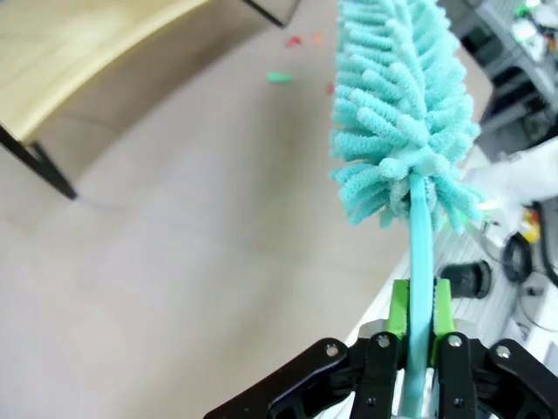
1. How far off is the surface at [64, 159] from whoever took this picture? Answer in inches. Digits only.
11.7
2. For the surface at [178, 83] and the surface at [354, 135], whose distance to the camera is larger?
surface at [178, 83]
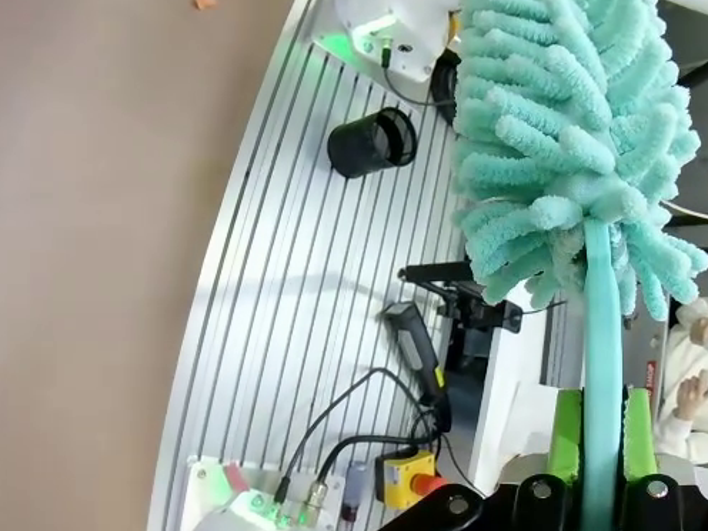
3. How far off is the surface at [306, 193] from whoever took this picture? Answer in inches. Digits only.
22.1
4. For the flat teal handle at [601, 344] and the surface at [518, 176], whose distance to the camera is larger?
surface at [518, 176]
